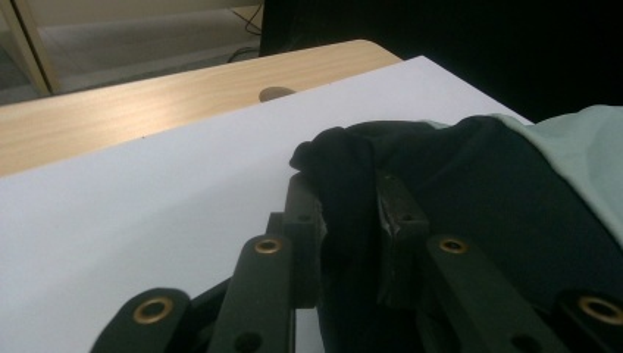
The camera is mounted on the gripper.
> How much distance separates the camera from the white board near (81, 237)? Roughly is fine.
Approximately 17 centimetres
